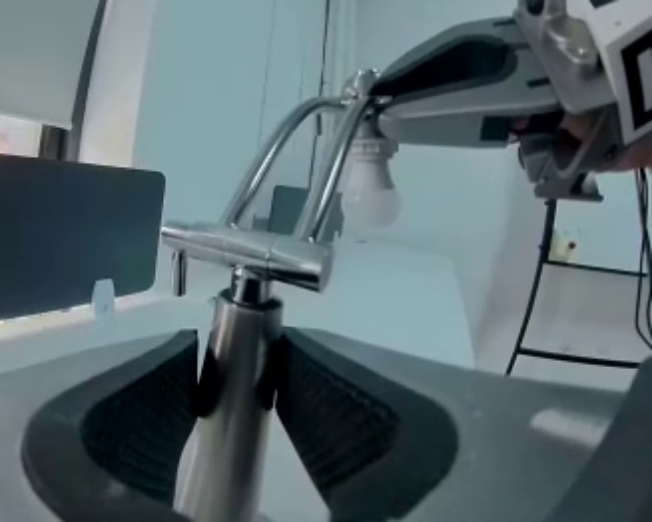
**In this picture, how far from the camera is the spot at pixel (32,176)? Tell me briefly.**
Relative to the camera, the spot at pixel (32,176) sits at a depth of 26.8cm.

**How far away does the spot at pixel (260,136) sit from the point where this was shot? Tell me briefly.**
The camera sees the spot at pixel (260,136) at a depth of 92.9cm.

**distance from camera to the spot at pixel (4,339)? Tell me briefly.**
From where the picture was taken, the spot at pixel (4,339) is about 27.7cm away.

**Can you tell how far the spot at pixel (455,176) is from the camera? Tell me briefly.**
From the lens, the spot at pixel (455,176) is about 158.3cm away.

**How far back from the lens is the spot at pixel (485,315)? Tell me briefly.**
In camera coordinates, the spot at pixel (485,315) has a depth of 169.7cm.

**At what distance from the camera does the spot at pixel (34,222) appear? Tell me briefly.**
The spot at pixel (34,222) appears at a camera distance of 29.0cm.

